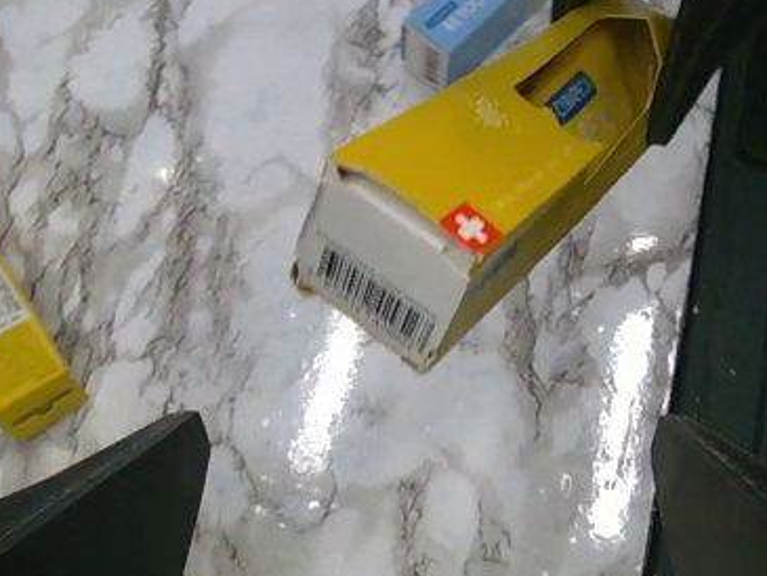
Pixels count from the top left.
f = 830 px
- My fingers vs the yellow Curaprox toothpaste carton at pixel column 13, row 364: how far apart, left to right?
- left 18.6 cm
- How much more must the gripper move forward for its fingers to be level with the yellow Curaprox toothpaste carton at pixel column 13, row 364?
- 13.7 cm
